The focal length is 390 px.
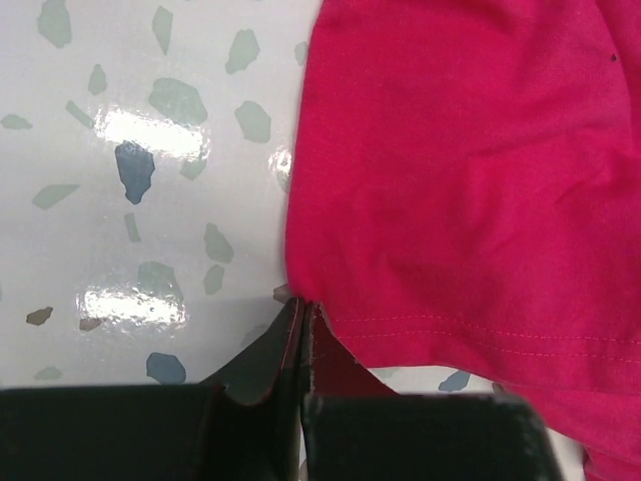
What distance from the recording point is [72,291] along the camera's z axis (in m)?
0.134

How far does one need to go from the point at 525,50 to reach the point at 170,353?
6.83 inches

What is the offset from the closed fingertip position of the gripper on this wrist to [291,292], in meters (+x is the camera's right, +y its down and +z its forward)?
(-0.005, -0.006, 0.002)

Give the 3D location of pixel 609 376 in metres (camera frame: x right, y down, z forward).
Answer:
(0.105, 0.049, 0.144)

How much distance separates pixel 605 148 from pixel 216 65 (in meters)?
0.155

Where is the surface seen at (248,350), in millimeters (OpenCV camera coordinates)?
(-19, 26, 94)

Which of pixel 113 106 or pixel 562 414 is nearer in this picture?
pixel 113 106

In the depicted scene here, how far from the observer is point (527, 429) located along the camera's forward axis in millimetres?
32

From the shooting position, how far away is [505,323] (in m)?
0.145

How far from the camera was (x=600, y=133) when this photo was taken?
0.506 feet

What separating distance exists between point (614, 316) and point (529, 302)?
3.6 cm

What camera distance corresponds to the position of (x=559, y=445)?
0.181 metres

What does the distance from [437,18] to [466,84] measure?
0.086ft

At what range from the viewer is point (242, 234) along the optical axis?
14.5 cm

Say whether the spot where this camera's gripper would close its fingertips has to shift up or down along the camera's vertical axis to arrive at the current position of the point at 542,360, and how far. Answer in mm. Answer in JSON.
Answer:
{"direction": "down", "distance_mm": 19}

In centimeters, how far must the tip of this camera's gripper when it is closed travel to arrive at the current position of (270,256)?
2.4

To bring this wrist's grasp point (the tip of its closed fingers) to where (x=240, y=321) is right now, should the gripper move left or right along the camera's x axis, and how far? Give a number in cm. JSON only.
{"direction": "left", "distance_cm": 2.4}

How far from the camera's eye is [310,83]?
142 millimetres

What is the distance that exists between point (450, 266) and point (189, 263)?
0.096 m

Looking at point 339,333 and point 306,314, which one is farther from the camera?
point 339,333

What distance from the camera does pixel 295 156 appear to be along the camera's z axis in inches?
5.65

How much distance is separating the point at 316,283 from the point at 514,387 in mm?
90

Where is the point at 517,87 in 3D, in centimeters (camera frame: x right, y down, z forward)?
(7.2, -5.9, 14.6)

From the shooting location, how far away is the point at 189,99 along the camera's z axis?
13.6cm

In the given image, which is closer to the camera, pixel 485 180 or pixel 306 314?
pixel 306 314
